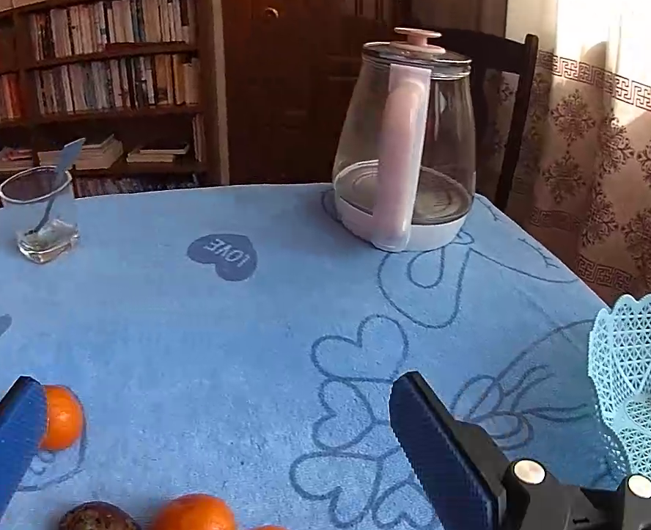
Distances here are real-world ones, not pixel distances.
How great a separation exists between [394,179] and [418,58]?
0.117 meters

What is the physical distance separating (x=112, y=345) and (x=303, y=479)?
16.7 centimetres

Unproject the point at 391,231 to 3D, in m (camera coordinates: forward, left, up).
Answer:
(0.386, -0.058, 0.028)

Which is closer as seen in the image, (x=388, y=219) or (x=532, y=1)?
(x=388, y=219)

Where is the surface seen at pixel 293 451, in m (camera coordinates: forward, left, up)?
(0.245, 0.015, -0.107)

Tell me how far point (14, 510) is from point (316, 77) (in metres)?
1.966

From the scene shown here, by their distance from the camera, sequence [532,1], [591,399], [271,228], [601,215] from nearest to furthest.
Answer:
[591,399], [271,228], [601,215], [532,1]

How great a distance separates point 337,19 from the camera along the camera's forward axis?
176.3 centimetres

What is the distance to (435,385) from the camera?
298 mm

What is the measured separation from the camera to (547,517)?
62mm

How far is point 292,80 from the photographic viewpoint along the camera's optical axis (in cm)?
188.0

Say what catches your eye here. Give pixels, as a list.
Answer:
- glass kettle [407, 143]
- drinking glass [40, 216]

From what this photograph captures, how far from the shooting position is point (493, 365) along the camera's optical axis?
1.039 ft

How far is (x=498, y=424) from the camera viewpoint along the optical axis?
0.272m

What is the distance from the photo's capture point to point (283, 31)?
69.50 inches

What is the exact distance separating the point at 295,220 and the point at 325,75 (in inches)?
63.48

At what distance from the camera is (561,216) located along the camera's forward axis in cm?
108.2

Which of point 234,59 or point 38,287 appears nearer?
point 38,287
